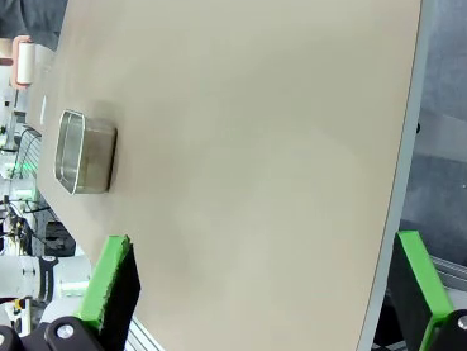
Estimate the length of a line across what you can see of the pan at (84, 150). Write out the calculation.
Physical size ≈ 11.5 cm
Edge pixels: (79, 194), (90, 118)
Size in the image = √((90 − 79)² + (194 − 118)²) = 77 px
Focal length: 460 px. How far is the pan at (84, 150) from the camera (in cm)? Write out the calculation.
Depth = focal length × physical size / size in the image = 460 × 11.5 / 77 = 68.7 cm
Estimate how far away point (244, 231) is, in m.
0.392
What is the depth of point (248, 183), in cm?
39.8
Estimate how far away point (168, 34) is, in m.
0.583
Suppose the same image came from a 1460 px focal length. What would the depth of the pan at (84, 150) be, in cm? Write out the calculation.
Depth = focal length × physical size / size in the image = 1460 × 11.5 / 77 = 218.1 cm
